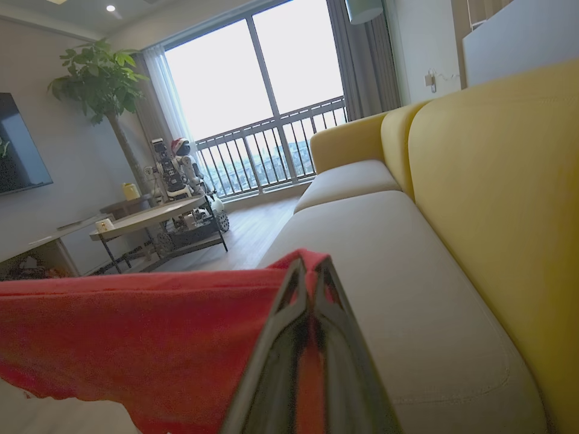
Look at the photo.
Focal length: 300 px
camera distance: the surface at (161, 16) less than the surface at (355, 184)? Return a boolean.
False
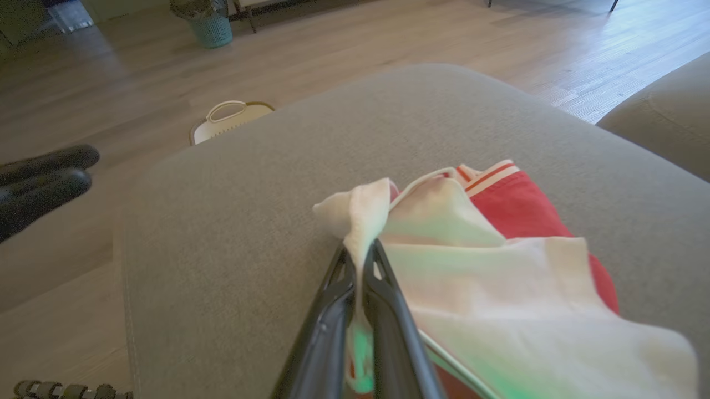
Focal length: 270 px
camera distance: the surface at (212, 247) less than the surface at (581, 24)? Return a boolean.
True
